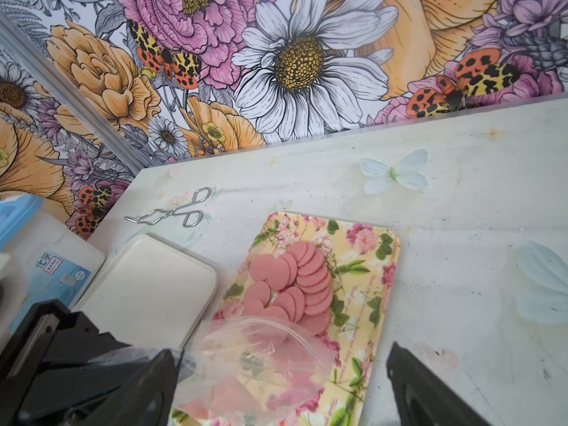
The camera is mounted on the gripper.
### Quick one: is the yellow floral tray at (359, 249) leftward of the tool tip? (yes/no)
No.

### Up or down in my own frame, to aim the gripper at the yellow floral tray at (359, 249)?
down

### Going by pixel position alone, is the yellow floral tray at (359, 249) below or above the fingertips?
Above.

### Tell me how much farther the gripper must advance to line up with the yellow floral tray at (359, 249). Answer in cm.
21.8

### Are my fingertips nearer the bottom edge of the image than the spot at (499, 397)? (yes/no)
No.

